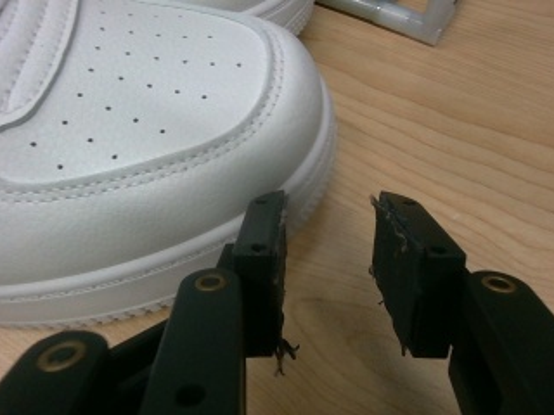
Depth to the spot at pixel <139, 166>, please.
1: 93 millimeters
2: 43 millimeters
1
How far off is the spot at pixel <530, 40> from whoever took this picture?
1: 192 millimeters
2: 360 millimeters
1
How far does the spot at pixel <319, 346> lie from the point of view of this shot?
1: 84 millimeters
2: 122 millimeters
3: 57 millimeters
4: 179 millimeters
2
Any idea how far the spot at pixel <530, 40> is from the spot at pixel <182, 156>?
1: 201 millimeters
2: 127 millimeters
1
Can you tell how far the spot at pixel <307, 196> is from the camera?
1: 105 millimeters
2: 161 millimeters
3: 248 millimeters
1
